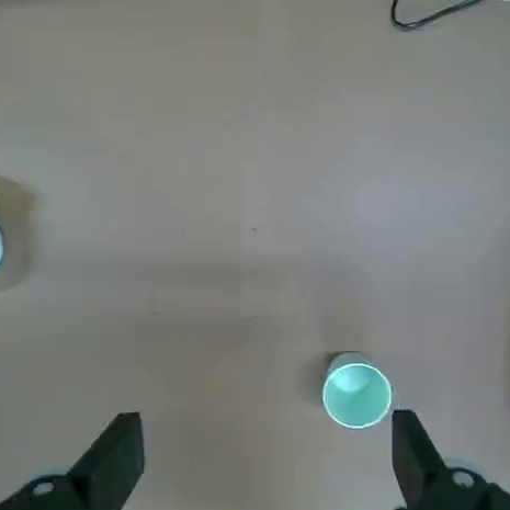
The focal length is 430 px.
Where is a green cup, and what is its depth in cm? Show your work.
Location: (357, 392)
Edges: (330, 416), (377, 368)
Apparent size = √((377 - 330)² + (416 - 368)²) = 67 px
Actual size ≈ 8.1 cm
Distance from the camera = focal length × actual size / apparent size = 430 × 8.1 / 67 = 52.0 cm
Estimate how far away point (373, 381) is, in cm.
51.4
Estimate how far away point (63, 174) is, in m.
0.561
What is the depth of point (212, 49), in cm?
54.3
